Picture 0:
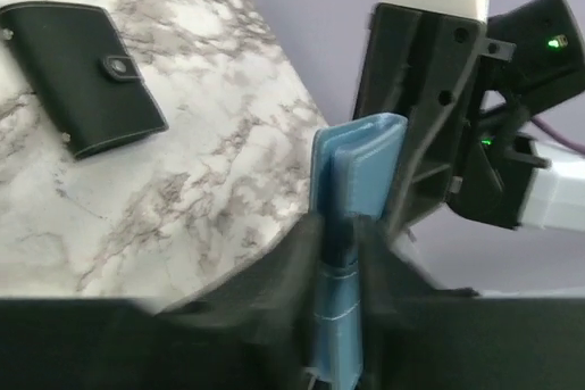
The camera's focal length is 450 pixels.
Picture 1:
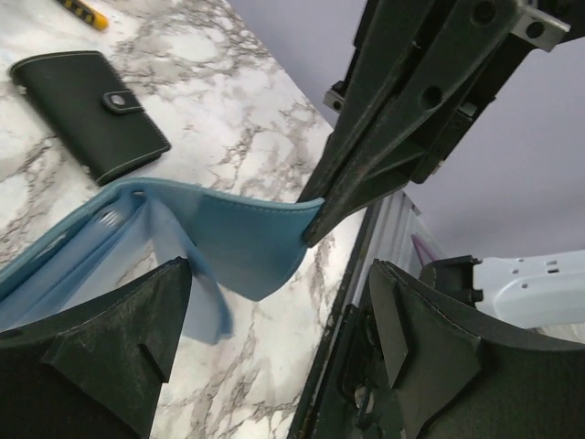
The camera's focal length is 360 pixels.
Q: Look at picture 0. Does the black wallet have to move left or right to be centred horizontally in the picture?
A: right
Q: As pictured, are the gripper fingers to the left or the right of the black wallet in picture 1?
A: right
